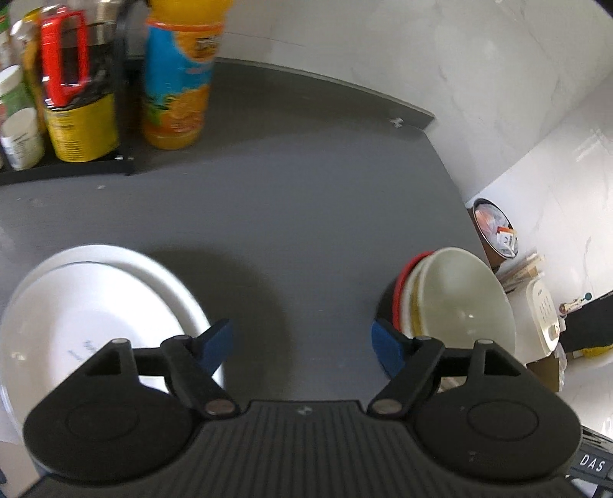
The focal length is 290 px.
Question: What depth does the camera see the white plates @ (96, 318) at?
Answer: Approx. 203 millimeters

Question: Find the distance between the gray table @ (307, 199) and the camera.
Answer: Approx. 366 millimeters

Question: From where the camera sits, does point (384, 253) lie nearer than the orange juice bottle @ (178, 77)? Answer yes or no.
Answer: No

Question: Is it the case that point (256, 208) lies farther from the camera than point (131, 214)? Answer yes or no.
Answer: Yes

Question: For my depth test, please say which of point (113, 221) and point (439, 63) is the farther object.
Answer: Point (439, 63)

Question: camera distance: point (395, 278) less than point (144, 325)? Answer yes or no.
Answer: No

